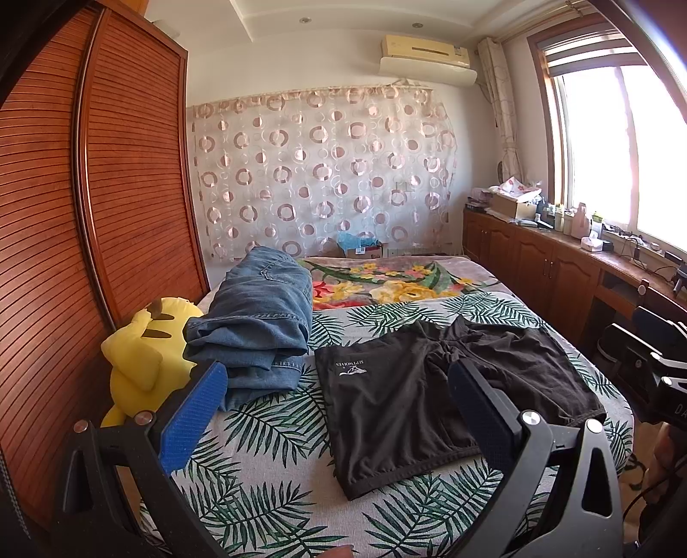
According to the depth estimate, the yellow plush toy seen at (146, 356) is 18.4 in from the camera.
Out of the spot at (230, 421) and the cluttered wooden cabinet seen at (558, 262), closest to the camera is the spot at (230, 421).
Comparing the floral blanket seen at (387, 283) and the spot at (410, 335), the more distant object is the floral blanket seen at (387, 283).
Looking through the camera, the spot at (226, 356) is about 11.6 in away.
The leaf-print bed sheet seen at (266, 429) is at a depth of 11.2 in.
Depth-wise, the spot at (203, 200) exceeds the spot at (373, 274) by 22.1 in.
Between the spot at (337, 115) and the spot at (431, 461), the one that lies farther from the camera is the spot at (337, 115).
